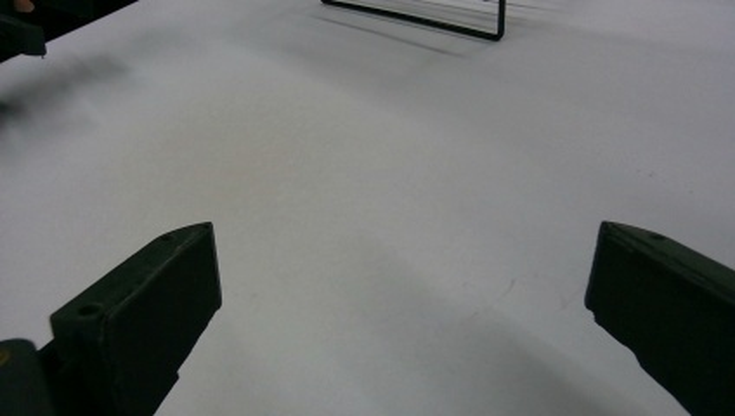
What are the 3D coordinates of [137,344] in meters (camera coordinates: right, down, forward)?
(-0.039, 0.023, 0.064)

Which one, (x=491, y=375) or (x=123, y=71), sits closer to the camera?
(x=491, y=375)

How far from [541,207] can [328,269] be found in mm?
97

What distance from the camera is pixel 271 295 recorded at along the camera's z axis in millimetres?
164

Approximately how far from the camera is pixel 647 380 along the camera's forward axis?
4.52 inches

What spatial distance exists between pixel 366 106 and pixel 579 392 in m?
0.185

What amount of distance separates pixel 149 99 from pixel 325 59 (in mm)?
153

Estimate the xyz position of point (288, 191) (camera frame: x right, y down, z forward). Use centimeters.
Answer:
(-4.2, -0.9, 20.5)

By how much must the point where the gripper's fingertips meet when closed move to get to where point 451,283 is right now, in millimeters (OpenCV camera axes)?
(25, 23, 37)

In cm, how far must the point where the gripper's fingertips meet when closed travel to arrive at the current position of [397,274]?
5.0

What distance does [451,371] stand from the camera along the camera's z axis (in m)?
0.128

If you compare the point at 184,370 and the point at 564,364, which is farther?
the point at 184,370

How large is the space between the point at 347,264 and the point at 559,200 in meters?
0.096

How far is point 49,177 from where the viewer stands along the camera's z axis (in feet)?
0.875

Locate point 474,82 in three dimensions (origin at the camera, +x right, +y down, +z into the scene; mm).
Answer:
(66, -77, 231)

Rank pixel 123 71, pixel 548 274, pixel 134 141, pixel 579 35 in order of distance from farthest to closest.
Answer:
pixel 123 71 > pixel 134 141 > pixel 579 35 > pixel 548 274

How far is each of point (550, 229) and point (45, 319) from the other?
239 mm

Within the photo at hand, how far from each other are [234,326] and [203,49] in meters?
0.301

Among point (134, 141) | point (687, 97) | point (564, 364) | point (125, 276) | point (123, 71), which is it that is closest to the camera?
point (125, 276)

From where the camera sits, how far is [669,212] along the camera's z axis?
148 mm

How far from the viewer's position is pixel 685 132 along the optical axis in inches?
6.75

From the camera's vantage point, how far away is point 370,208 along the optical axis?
0.603 feet

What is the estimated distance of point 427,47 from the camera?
26.9cm

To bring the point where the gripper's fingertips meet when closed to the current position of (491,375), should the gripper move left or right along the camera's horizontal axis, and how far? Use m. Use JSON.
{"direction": "right", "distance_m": 0.033}

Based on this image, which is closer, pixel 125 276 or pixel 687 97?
pixel 125 276

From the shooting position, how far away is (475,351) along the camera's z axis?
131 mm

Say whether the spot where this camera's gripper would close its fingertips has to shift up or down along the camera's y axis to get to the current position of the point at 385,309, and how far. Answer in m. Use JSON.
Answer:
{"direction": "down", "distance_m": 0.033}
